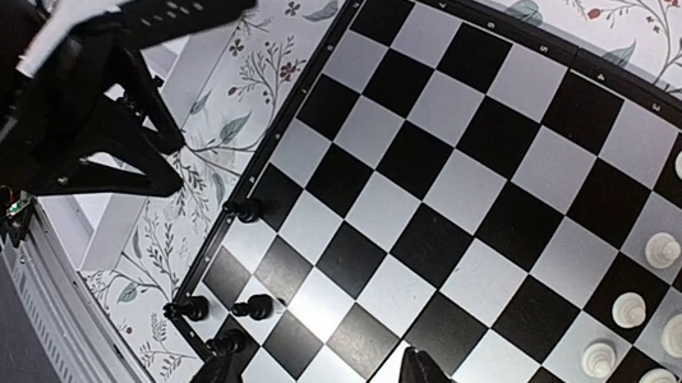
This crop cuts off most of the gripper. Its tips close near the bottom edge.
(1) From the wrist camera view, is the black pawn near 259,307 on the gripper's left side? Reply YES or NO.
Solution: YES
(2) Is the chessboard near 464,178 less than 7 centimetres away from the gripper tips or not? Reply YES or NO.
Solution: NO
